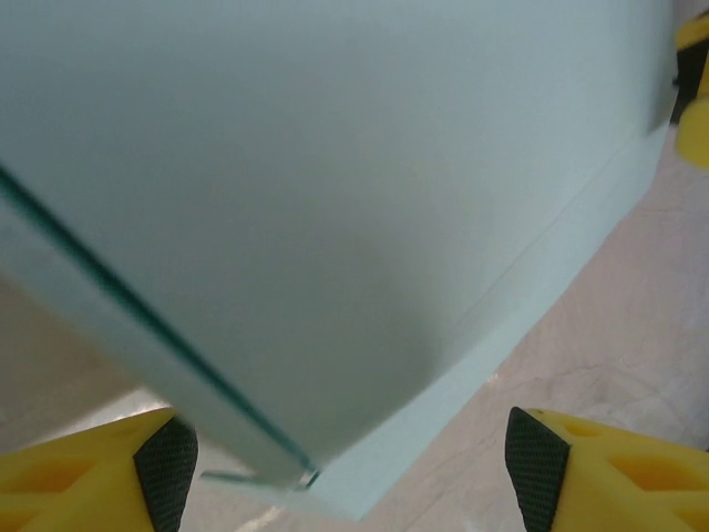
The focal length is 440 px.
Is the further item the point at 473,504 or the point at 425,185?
the point at 473,504

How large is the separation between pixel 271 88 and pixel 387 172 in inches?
1.00

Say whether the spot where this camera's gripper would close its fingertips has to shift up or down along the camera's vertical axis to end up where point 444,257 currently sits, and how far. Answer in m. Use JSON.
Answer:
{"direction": "up", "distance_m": 0.037}

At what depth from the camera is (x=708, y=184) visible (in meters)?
0.253

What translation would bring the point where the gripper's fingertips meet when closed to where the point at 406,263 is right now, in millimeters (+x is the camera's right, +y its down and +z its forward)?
(11, -36, -5)

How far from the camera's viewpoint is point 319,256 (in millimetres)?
76

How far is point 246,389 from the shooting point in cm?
7.3

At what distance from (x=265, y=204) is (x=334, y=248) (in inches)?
0.61

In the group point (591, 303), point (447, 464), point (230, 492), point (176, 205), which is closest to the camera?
point (176, 205)

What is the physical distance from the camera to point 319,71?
6.7 centimetres

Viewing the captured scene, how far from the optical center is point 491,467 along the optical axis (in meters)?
0.195

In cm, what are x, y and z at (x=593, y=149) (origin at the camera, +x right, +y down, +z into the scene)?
(6.5, -3.1, 11.5)

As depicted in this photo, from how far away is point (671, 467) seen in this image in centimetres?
6.7

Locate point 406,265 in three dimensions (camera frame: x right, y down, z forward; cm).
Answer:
(1.2, 0.0, 8.8)

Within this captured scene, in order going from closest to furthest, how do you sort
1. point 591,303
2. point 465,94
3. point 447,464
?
point 465,94
point 447,464
point 591,303

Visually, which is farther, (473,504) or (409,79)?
(473,504)

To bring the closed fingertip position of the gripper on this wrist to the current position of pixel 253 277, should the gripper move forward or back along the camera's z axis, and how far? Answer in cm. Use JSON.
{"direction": "back", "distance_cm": 2.3}

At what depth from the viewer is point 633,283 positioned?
0.229m

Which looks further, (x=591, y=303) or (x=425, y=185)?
(x=591, y=303)

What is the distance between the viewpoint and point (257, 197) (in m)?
0.067

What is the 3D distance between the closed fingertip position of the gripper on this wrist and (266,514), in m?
0.064

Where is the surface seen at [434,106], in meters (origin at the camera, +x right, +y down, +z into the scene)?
(0.016, -0.030, 0.081)

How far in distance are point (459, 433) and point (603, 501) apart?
0.122 m

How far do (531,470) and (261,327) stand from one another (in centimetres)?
5.8

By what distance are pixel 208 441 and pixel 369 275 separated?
0.234 feet

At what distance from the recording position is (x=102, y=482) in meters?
0.061

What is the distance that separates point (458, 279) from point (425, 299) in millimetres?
10
